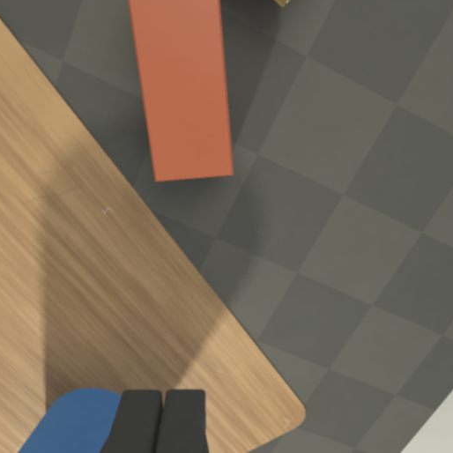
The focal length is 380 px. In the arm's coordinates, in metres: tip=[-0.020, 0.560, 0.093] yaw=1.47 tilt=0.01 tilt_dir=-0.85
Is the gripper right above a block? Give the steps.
Block: at (181, 75)
Where the gripper would land: (192, 248)
Offset right in the image ≈ 0.002 m
Offset up in the image ≈ 0.074 m
Image right, in the arm's axes = (cos(yaw), sin(yaw)) = (cos(1.47), sin(1.47)) = (0.101, 0.995)
Image up, in the arm's axes = (-sin(yaw), cos(yaw)) = (-0.995, 0.101)
Move = offset right * image right + offset up * image up = 0.002 * (0.101, 0.995) + 0.074 * (-0.995, 0.101) = (-0.073, 0.009) m
Target = tip + move = (-0.020, 0.560) + (-0.073, 0.009) = (-0.093, 0.569) m
Length of the move = sqrt((-0.073)^2 + 0.009^2) = 0.074 m
Lined up (within 0.02 m)? 0.074 >= 0.02, so no
